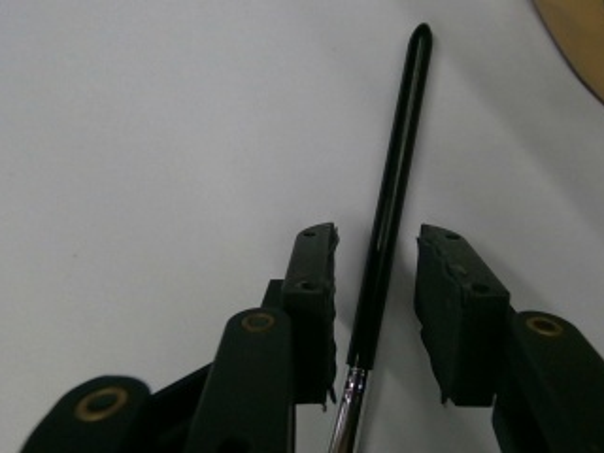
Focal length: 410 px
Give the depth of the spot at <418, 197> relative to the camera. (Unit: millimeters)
115mm.
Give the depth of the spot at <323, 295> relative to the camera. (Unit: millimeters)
73mm.
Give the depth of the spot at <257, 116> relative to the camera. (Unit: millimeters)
127mm.
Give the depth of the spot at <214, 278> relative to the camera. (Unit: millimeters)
121mm.
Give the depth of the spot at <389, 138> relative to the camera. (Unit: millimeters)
119mm.
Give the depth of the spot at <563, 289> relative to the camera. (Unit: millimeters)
105mm.
